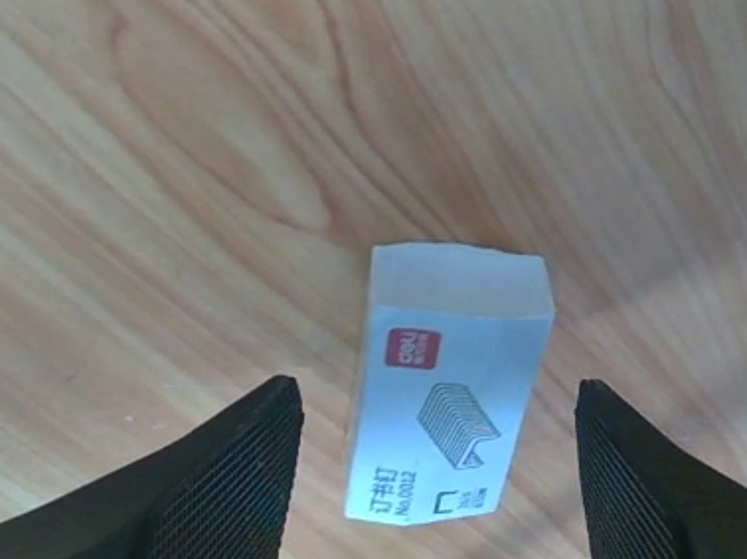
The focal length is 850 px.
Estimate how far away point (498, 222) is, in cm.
14.8
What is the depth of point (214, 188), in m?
0.134
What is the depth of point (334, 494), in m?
0.186
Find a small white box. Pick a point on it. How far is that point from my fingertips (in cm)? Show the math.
Where the fingertips would meet: at (434, 395), depth ≈ 14.9 cm
Small white box: at (455, 297), depth ≈ 13.9 cm
Ahead = object depth - fingertip depth = 13.9 - 14.9 = -1.0 cm
Right of the fingertips ≈ 0.4 cm
Down from the fingertips ≈ -1.7 cm
Distance = √(ahead² + right² + down²) = √((-1.0)² + 0.4² + (-1.7)²) = 2.0 cm
